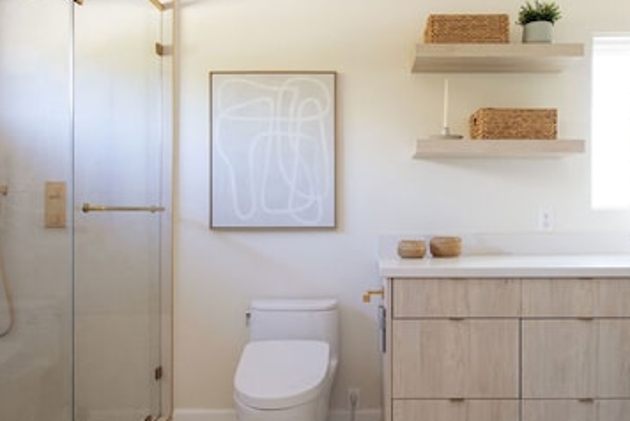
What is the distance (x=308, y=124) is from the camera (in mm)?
2372

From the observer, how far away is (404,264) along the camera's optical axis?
1.86 metres

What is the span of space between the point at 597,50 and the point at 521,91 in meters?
0.48

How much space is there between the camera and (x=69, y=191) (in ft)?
6.44

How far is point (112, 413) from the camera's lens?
212cm

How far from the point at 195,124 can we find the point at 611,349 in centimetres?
212

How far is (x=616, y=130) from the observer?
2276mm

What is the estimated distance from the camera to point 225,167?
7.97ft

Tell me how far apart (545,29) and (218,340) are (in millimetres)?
2171

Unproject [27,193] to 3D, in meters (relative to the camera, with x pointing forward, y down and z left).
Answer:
(1.86, -0.06, 1.02)

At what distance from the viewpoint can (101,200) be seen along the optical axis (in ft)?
6.95

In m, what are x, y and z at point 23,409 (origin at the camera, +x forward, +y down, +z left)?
(1.81, 0.71, 1.01)

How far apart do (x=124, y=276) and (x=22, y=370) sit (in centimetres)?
53

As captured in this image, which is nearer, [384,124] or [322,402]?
[322,402]

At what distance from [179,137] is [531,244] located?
186 centimetres

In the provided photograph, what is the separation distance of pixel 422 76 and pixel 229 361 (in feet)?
5.70

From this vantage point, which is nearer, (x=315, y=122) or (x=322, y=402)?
(x=322, y=402)

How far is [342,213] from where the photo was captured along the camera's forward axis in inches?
93.7

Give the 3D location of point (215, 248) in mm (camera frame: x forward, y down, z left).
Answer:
(2465, 193, 484)

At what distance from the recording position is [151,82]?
242 centimetres
